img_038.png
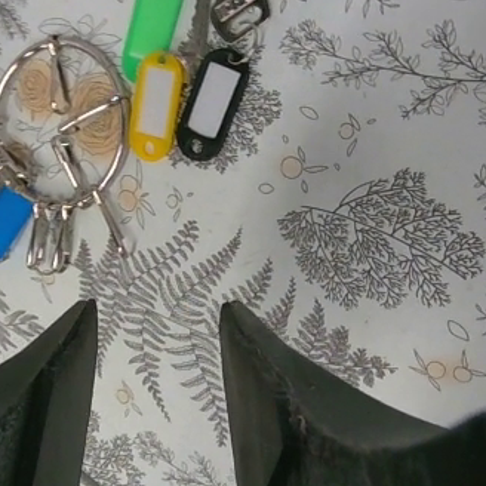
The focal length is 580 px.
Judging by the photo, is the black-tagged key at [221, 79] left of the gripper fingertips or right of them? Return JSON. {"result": "right"}
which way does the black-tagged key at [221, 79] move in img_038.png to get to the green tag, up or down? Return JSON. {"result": "up"}
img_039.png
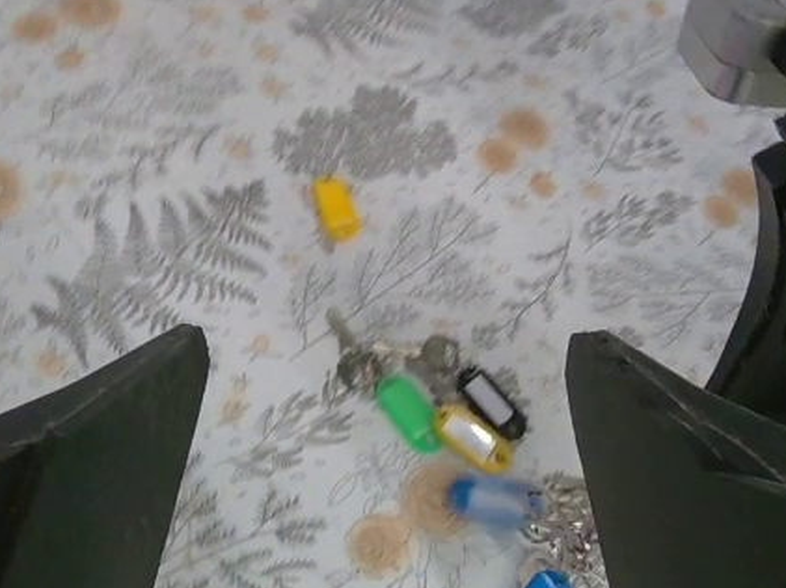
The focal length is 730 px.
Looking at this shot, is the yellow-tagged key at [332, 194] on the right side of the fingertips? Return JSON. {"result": false}
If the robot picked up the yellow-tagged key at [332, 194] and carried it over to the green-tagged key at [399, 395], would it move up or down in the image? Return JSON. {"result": "down"}
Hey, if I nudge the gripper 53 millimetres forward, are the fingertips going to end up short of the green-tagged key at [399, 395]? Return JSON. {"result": true}
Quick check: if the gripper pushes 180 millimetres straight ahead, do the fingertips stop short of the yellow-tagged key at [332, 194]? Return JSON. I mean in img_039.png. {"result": true}
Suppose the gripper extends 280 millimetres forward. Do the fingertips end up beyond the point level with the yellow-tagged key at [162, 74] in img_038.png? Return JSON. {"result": true}
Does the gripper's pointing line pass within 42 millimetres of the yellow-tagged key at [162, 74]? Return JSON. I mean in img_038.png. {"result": true}
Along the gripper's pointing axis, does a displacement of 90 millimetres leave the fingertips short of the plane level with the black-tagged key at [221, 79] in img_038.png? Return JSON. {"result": true}
